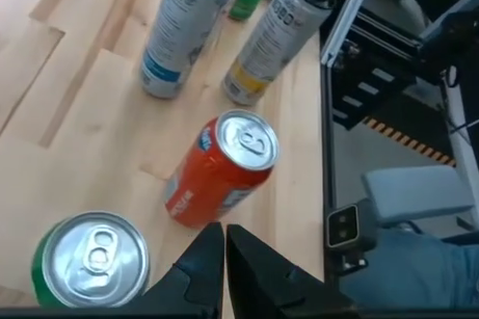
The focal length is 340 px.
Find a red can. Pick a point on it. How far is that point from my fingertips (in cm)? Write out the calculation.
Where the fingertips would meet: pixel (225, 237), depth ≈ 11.0 cm
Red can: pixel (221, 170), depth ≈ 24.8 cm
Forward = object depth - fingertip depth = 24.8 - 11.0 = 13.8 cm
Right of the fingertips ≈ 1.0 cm
Down from the fingertips ≈ -2.5 cm
Distance = √(forward² + right² + down²) = √(13.8² + 1.0² + (-2.5)²) = 14.1 cm
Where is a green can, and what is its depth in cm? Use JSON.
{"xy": [91, 261], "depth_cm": 17.5}
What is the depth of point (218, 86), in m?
0.448
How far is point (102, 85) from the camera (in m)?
0.379
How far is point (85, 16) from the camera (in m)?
0.417
